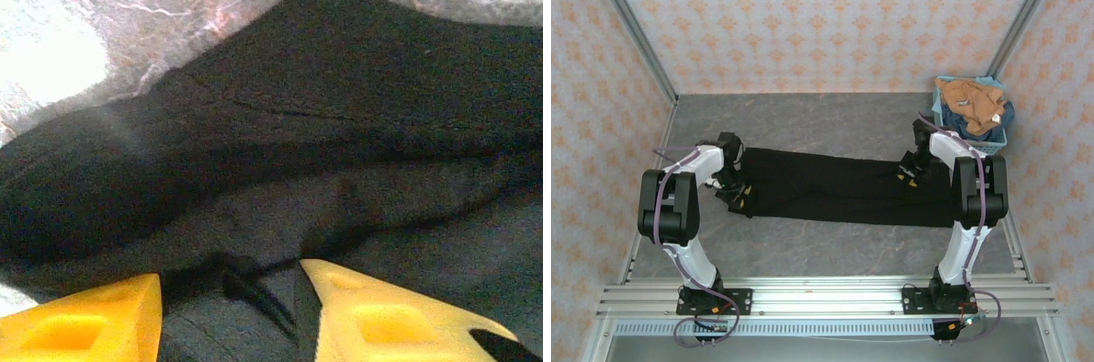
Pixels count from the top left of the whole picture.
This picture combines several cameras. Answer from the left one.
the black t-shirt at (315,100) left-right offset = right: 0.6 in
